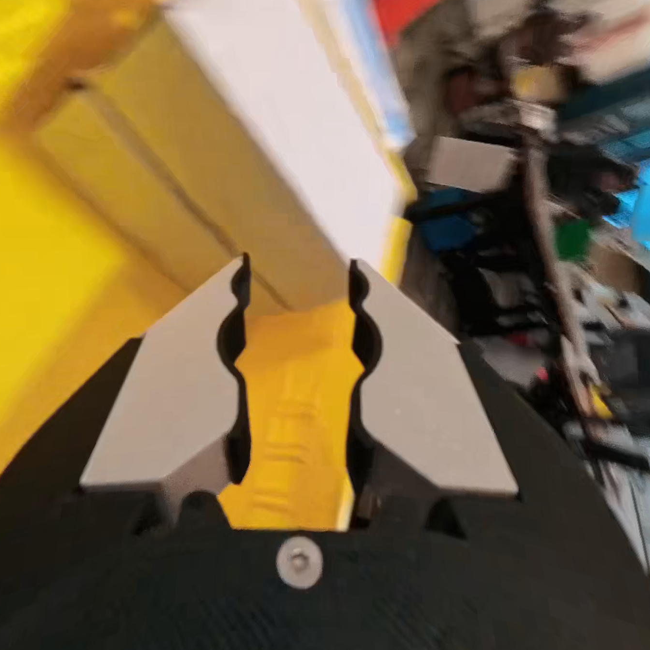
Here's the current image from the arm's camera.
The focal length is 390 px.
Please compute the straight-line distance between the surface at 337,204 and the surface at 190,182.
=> About 71 mm.
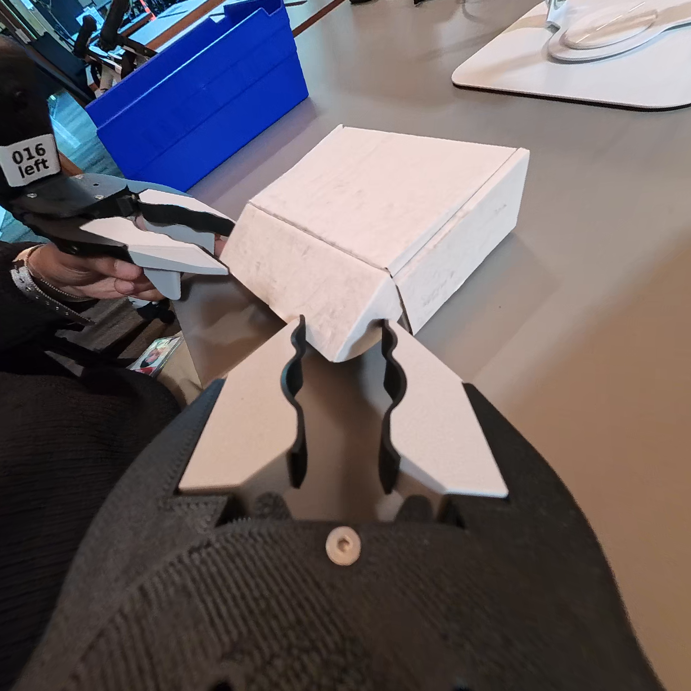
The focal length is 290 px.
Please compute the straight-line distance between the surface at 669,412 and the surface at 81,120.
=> About 6376 mm.
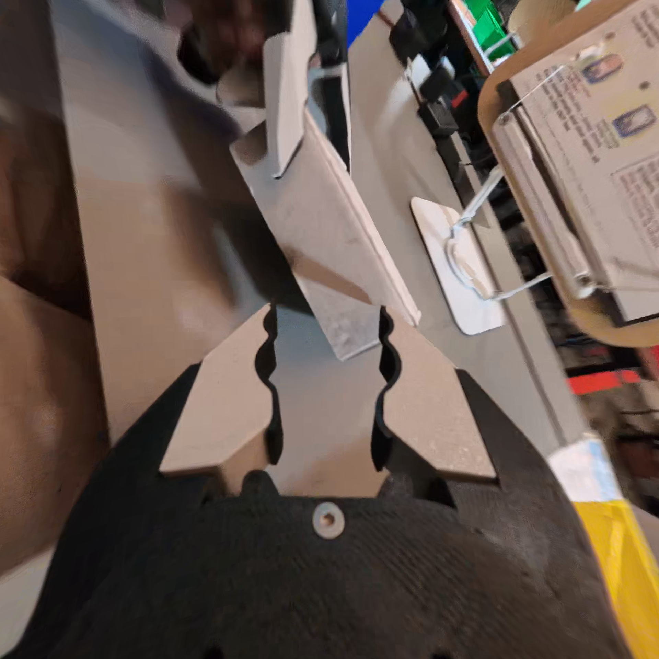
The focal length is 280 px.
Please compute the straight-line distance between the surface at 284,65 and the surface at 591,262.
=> About 316 mm.
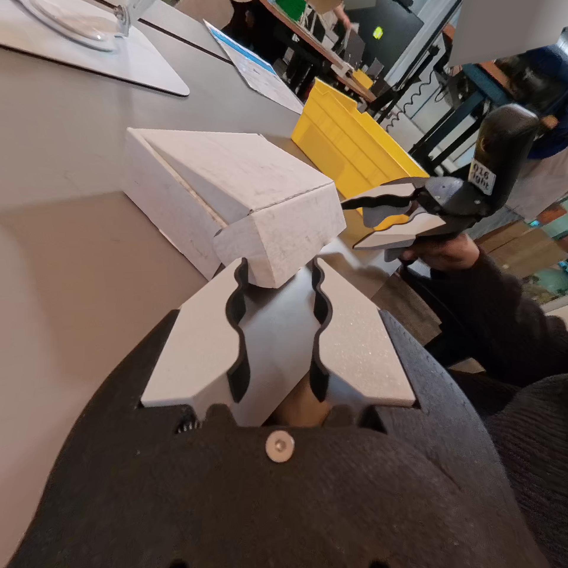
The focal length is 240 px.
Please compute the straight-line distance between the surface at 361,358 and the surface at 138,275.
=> About 155 mm.
